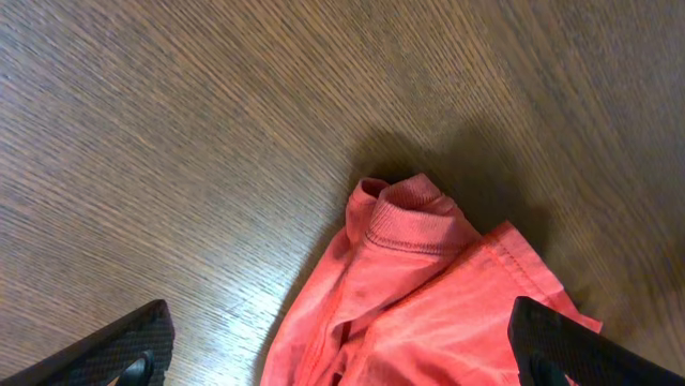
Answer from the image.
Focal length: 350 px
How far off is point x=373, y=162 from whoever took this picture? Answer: 164mm
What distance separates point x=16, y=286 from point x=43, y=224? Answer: 32mm
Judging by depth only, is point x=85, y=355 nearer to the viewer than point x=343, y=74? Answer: yes
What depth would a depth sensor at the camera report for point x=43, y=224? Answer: 137mm
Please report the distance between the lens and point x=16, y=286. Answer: 144mm
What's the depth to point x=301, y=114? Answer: 146mm
